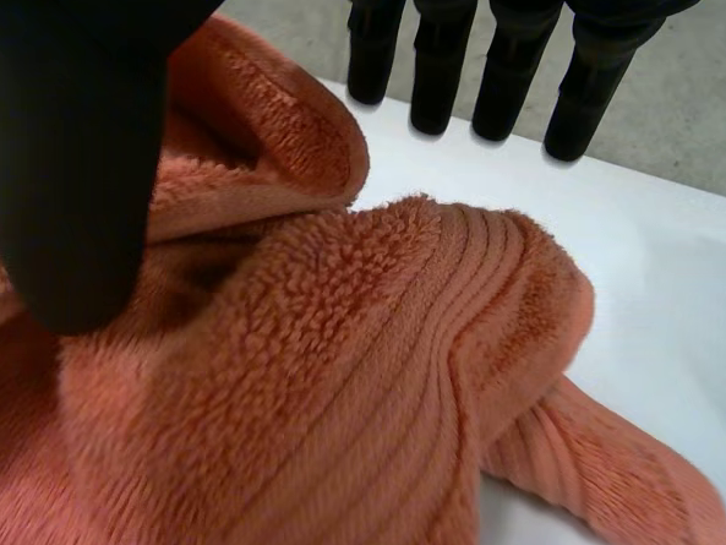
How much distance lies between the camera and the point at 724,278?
0.308 meters

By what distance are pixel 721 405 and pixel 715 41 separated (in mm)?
429

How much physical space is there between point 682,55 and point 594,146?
0.372ft

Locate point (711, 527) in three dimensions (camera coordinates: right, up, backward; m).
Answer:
(0.097, -0.071, -0.135)

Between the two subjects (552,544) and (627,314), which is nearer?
(552,544)

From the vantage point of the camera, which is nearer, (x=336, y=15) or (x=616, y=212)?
(x=616, y=212)

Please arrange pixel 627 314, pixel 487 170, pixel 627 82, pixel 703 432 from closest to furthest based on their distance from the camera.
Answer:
pixel 703 432 < pixel 627 314 < pixel 487 170 < pixel 627 82

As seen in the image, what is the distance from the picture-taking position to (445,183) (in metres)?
0.367

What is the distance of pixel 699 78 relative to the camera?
1.578 feet

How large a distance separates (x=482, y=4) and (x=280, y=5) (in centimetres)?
24.9

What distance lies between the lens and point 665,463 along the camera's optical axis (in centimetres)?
14.5

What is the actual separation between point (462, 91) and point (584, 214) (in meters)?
0.265

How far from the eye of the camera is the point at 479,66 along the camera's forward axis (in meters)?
0.545

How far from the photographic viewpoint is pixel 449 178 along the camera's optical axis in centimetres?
37.7

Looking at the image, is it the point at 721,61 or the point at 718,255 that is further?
the point at 721,61

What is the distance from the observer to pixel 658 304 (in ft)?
0.869

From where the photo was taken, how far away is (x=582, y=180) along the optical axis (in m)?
0.443

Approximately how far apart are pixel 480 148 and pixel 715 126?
0.253m

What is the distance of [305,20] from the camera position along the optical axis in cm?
59.3

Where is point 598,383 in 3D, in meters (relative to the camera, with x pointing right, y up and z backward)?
(0.098, -0.046, -0.201)

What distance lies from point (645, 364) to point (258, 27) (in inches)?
23.50

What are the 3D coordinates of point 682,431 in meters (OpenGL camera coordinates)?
(0.121, -0.060, -0.183)

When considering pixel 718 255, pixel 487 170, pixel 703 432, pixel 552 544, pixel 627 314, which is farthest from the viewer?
pixel 487 170
